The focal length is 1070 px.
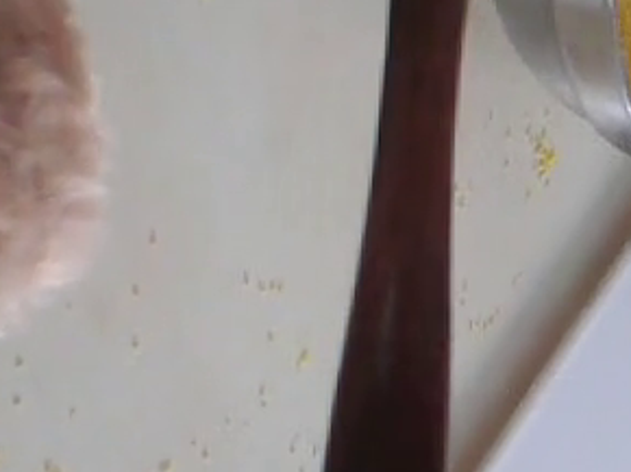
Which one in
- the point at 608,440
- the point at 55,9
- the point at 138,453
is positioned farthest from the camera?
the point at 608,440

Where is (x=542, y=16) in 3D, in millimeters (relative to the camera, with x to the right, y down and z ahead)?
(53, -51, 250)

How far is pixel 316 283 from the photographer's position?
11.51 inches

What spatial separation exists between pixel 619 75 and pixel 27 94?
152mm

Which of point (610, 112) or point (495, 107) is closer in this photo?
point (610, 112)

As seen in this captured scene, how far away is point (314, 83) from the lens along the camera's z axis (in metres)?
0.271

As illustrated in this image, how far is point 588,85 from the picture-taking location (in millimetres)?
249

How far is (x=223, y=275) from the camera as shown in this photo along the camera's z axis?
0.271 meters

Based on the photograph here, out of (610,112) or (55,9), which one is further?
(610,112)

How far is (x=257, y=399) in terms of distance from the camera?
0.955ft

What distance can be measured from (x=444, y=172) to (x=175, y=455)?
18.0cm

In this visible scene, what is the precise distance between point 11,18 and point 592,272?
0.946ft

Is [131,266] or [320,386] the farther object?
[320,386]

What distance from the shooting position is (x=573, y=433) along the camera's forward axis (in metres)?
0.403

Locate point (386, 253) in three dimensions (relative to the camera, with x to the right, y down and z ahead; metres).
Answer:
(0.007, 0.002, 0.113)

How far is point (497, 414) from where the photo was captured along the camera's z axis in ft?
1.206

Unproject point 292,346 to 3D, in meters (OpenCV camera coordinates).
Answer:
(-0.006, 0.031, 0.294)

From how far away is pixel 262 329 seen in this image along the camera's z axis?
285 mm

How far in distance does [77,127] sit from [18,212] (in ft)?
0.045

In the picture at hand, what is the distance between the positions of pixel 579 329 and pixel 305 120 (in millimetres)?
151

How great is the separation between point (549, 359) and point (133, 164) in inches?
7.31

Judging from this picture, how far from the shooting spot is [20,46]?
0.125 m

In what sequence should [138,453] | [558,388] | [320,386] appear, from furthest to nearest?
[558,388] → [320,386] → [138,453]
